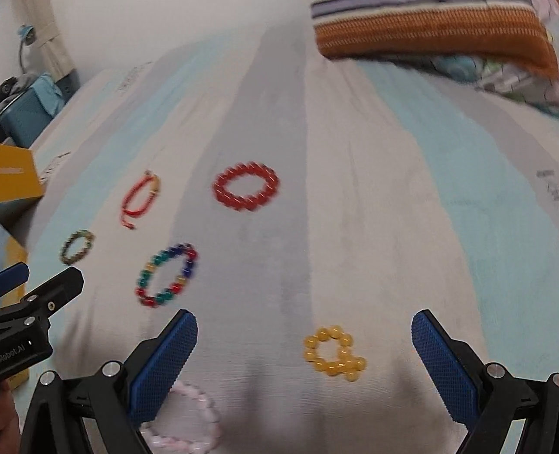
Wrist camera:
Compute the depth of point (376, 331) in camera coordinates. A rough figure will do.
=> 7 inches
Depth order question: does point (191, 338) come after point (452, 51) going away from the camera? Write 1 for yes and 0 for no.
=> 0
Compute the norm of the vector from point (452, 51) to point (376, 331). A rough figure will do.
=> 26 inches
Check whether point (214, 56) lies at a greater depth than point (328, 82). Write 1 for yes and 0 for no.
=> 1
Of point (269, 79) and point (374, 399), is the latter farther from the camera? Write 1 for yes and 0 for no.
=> 0
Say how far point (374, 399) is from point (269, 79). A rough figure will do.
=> 24 inches
